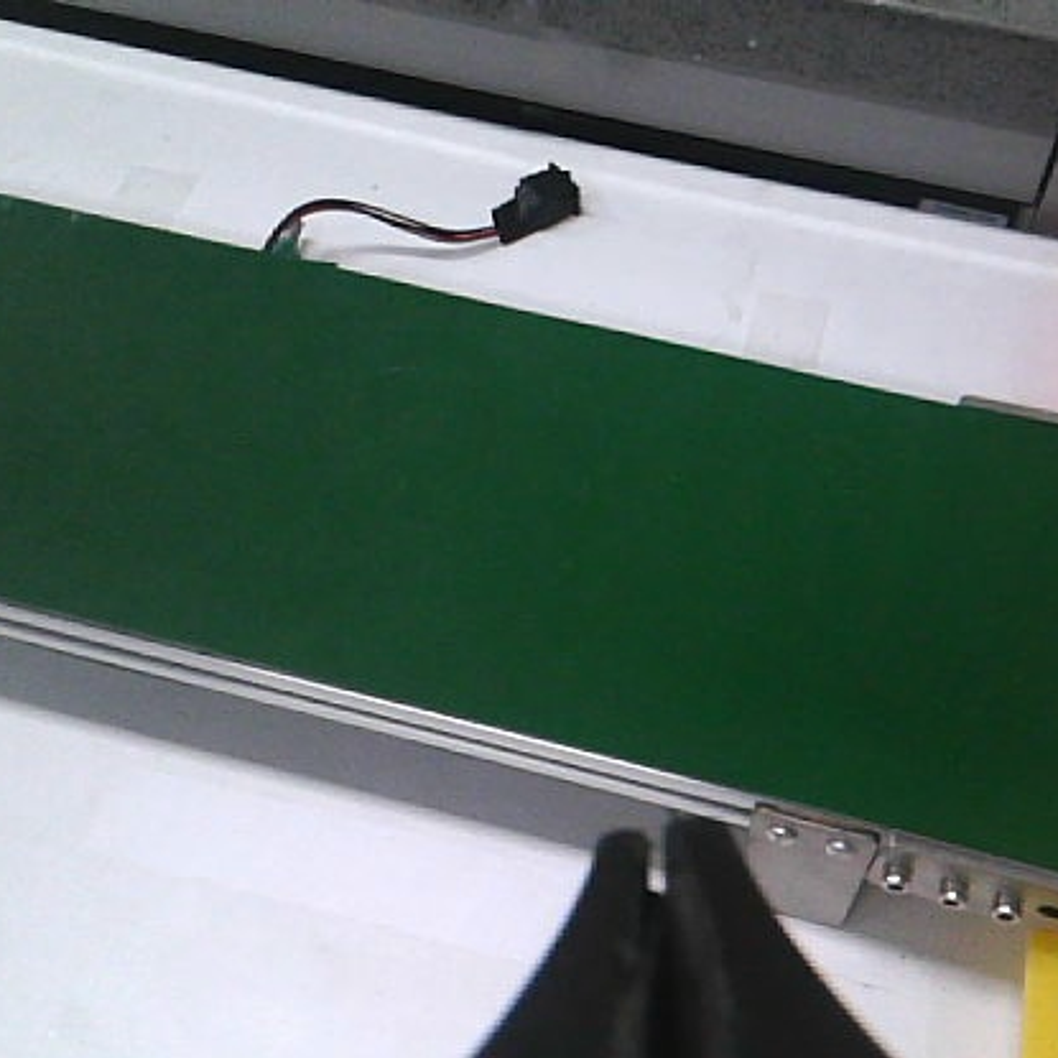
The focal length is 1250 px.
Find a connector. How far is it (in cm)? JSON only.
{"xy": [544, 197], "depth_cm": 53.8}
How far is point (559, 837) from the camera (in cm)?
39.2
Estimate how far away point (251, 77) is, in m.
0.591
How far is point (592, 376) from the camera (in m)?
0.401
